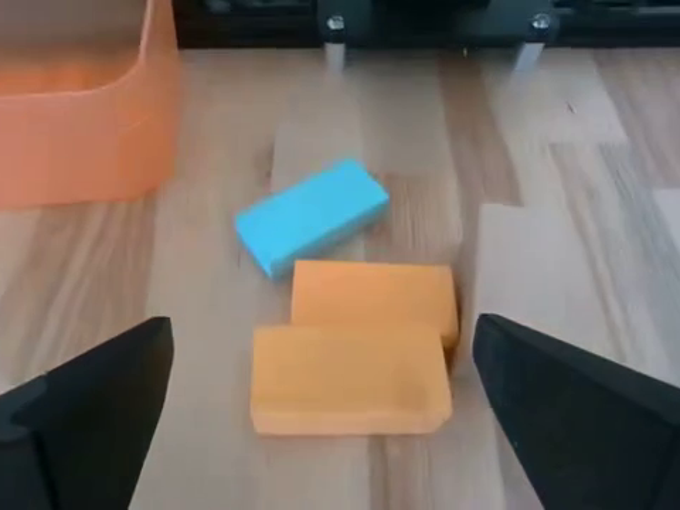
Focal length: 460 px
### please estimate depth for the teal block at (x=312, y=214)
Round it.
Depth: 8 inches.

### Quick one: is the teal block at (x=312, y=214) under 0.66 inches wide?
nope

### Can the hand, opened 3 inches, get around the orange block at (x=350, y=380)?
yep

